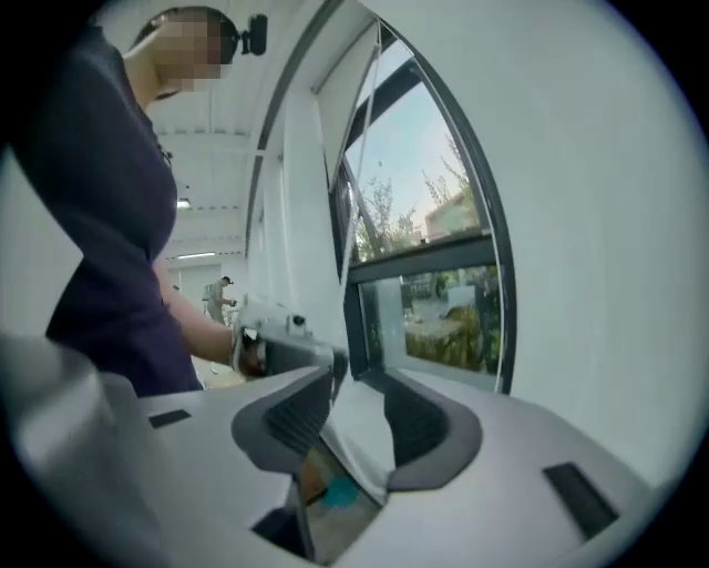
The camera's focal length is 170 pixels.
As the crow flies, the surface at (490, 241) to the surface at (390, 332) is 33 inches.
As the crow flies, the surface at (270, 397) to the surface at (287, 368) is 3 inches.
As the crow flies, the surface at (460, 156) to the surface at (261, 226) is 130 inches.
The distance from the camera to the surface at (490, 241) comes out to 14 inches.
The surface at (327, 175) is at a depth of 35 inches.
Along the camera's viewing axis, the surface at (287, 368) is 5 inches out.
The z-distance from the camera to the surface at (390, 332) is 43 inches.
